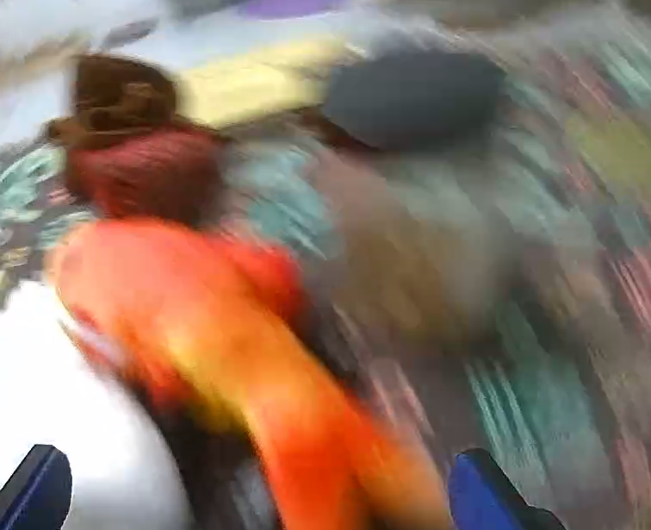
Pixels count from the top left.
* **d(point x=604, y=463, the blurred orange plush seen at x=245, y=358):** 15 centimetres
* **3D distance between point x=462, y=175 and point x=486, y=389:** 10 centimetres
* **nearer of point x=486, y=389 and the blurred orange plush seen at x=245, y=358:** The blurred orange plush seen at x=245, y=358
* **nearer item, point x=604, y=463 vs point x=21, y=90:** Point x=604, y=463
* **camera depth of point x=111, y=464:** 16 centimetres
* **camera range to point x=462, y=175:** 18 centimetres
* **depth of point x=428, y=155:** 17 centimetres
